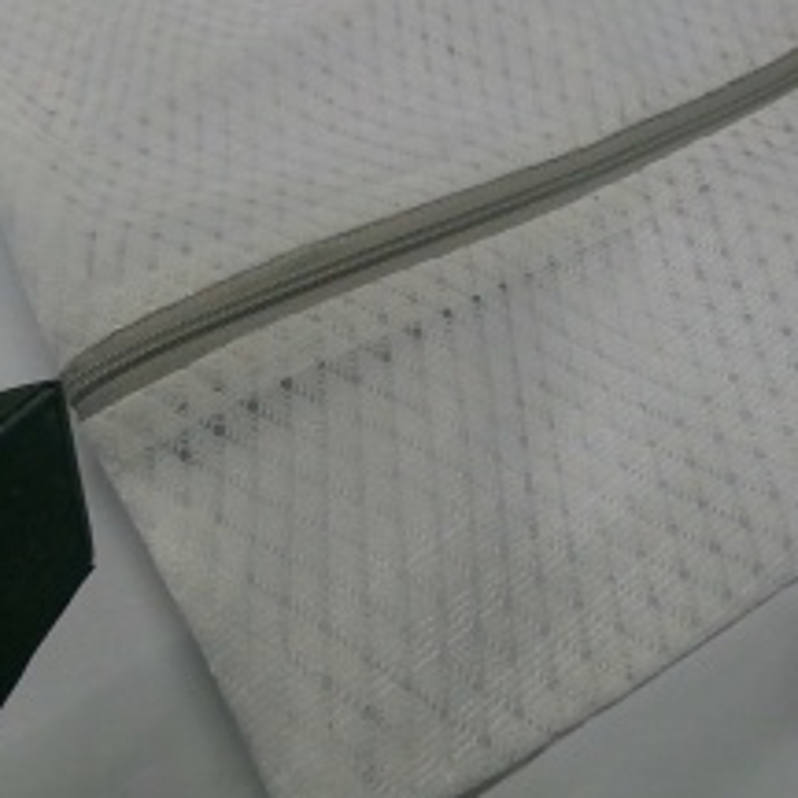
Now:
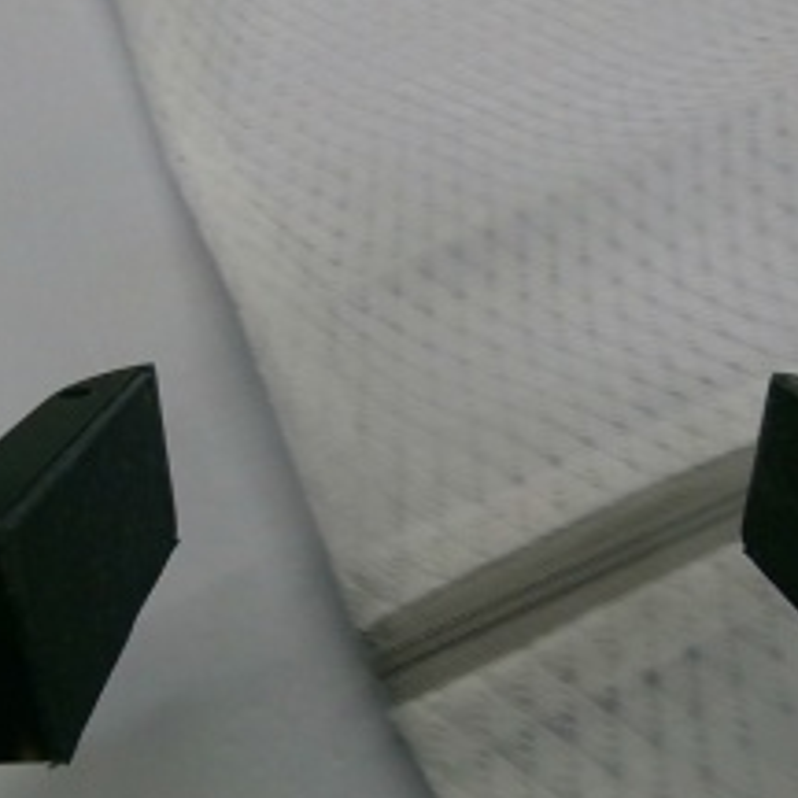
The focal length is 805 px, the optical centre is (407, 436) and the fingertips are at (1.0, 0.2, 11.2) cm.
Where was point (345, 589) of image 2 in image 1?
[49, 345]
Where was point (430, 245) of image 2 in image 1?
[149, 99]
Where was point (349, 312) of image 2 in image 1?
[76, 155]
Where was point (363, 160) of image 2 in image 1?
[104, 44]
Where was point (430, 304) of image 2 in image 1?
[146, 145]
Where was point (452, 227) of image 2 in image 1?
[167, 84]
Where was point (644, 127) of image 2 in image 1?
out of view
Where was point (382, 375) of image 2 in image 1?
[91, 192]
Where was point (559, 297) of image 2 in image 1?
[255, 131]
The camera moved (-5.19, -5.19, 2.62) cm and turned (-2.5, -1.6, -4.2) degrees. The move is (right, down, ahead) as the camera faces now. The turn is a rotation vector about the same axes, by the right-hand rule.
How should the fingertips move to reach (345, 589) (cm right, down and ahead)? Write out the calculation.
In image 1: (49, 345)
Lens distortion: small
Without the rotation = (49, 345) rotated by (2.5, 1.6, 4.2) degrees = (82, 285)
Parallax in y = 285 - 589 = -304 px
Pixels from centre = 285 - 436 = -151 px
Depth = (focal length * move down - pixels from centre * move ahead) / parallax = (805 * (-5.19) - (-151) * 2.62) / (-304) = (-4177.95 - (-395.62)) / (-304) = -3782.33 / (-304) = 12.4 cm
Right of the camera = (x - centre x) * depth / focal length = (345 - 407) * 12.4 / 805 = -1.0 cm
Down from the camera = (y - centre y) * depth / focal length = (589 - 436) * 12.4 / 805 = 2.4 cm
From the fingertips = (right, down, depth) - fingertips = (-1.0, 2.4, 12.4) - (1.0, 0.2, 11.2) = (-2.0, 2.2, 1.2) cm
If I closed now, would that point be between the fingertips? no
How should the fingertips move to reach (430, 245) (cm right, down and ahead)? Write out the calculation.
In image 1: (149, 99)
Lens distortion: small
Without the rotation = (149, 99) rotated by (2.5, 1.6, 4.2) degrees = (196, 42)
Parallax in x = 196 - 430 = -234 px
Pixels from centre = 196 - 407 = -211 px
Depth = (focal length * move right - pixels from centre * move ahead) / parallax = (805 * (-5.19) - (-211) * 2.62) / (-234) = (-4177.95 - (-552.82)) / (-234) = -3625.13 / (-234) = 15.5 cm
Right of the camera = (x - centre x) * depth / focal length = (430 - 407) * 15.5 / 805 = 0.4 cm
Down from the camera = (y - centre y) * depth / focal length = (245 - 436) * 15.5 / 805 = -3.7 cm
From the fingertips = (right, down, depth) - fingertips = (0.4, -3.7, 15.5) - (1.0, 0.2, 11.2) = (-0.6, -3.9, 4.3) cm
If I closed now, would that point be between the fingertips? no
